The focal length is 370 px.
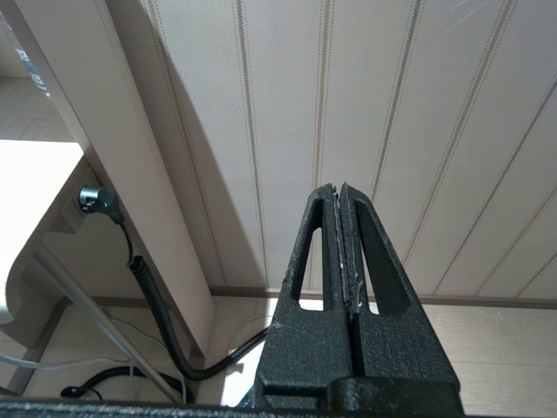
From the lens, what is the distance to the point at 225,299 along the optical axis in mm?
1172

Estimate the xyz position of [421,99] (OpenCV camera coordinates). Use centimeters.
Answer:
(22.8, -17.5, 58.2)

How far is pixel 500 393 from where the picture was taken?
36.56 inches

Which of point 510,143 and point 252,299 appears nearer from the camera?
point 510,143

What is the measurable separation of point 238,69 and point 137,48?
0.509ft

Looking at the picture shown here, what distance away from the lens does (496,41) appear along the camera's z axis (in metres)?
0.496

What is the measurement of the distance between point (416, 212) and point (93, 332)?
0.965 meters

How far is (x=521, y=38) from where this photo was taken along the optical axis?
19.17 inches

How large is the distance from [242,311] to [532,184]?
0.831 m

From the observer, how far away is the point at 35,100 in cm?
55.7

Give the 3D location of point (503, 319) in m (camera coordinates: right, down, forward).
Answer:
(0.656, 0.323, 1.040)

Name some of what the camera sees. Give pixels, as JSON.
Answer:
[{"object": "black corrugated cable", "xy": [157, 308]}]

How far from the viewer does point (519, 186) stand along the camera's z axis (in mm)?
685

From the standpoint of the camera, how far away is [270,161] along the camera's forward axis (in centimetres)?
73.4

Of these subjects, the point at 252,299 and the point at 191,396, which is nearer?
the point at 191,396

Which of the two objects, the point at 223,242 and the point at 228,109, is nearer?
the point at 228,109

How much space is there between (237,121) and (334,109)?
17.4 cm

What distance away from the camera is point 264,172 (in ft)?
2.502
